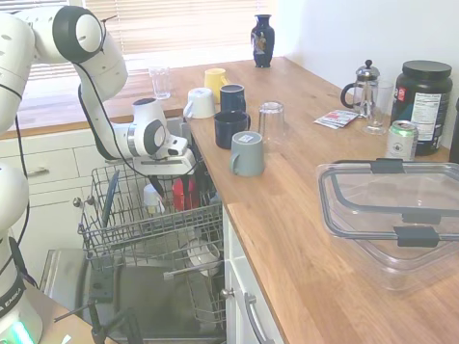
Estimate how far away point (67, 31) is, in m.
0.66
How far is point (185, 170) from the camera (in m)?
1.15
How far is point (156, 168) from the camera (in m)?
1.17
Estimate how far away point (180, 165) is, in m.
1.14
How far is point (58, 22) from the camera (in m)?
0.67
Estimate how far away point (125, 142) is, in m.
1.00
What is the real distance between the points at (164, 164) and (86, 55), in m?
0.54
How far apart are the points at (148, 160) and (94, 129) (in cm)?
23.5
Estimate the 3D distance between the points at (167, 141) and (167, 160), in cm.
6.8
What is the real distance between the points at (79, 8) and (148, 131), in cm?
39.8
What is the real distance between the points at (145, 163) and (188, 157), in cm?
14.9
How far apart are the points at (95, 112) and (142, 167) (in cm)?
30.0
